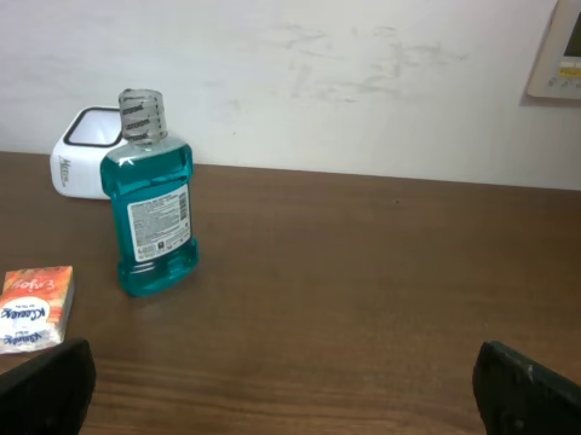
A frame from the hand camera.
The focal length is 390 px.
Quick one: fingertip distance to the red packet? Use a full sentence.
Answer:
The distance from the fingertips to the red packet is 26.9 centimeters.
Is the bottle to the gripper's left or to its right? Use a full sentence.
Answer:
Horizontally, the bottle is offset from the gripper to the left.
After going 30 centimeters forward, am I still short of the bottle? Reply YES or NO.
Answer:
NO
